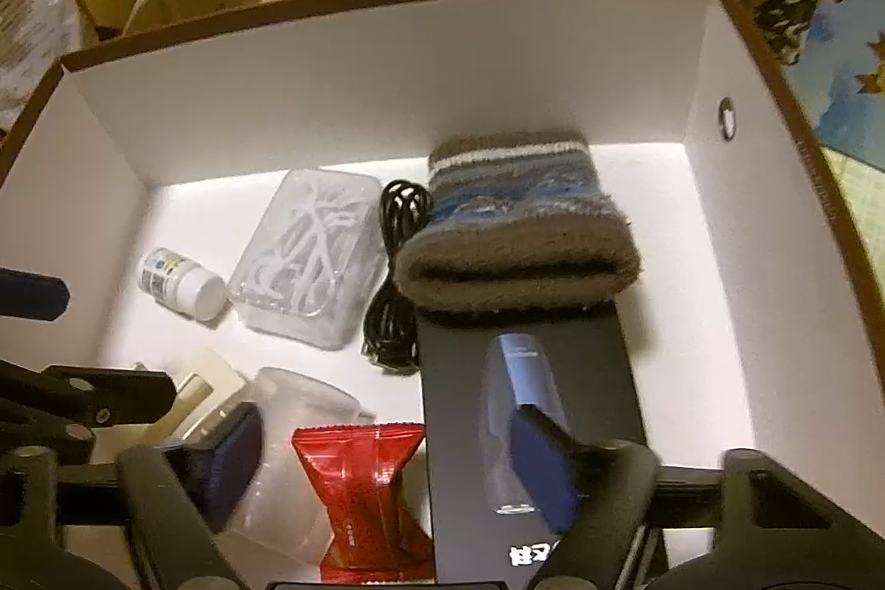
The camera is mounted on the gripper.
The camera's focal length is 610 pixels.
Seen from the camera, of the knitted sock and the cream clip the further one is the cream clip.
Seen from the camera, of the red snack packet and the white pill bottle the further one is the white pill bottle.
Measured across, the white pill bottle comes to 2.9 cm.
